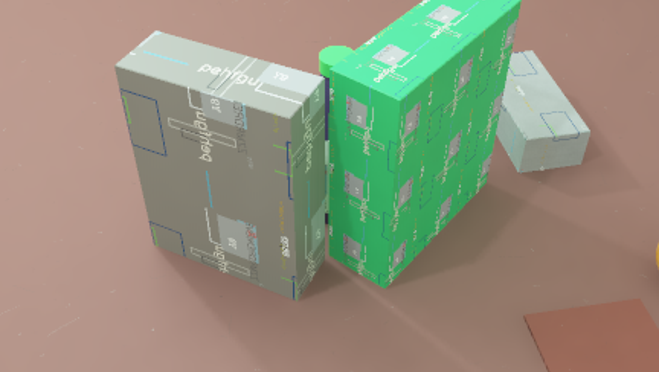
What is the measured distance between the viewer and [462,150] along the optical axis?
2.237 ft

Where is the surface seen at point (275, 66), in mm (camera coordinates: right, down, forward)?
(-40, -89, 576)

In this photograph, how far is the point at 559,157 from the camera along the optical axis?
0.785 metres

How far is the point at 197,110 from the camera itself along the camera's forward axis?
56.8 cm

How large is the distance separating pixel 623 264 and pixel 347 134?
292mm

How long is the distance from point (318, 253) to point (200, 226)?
0.105 meters

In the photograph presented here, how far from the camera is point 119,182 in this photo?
0.777 m

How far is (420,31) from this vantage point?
0.602 m

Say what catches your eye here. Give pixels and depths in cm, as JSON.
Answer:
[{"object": "tile", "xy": [610, 363], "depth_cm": 62.0}, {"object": "box", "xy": [229, 159], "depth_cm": 58.7}]

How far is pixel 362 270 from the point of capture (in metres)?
0.684

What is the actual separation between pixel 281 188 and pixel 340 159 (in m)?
0.062

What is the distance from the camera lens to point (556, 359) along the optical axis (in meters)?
0.623

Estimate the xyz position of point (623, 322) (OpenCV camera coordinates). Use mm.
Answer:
(243, 113, 649)

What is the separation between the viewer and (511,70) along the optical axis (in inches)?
33.19

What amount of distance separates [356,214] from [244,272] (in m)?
0.113
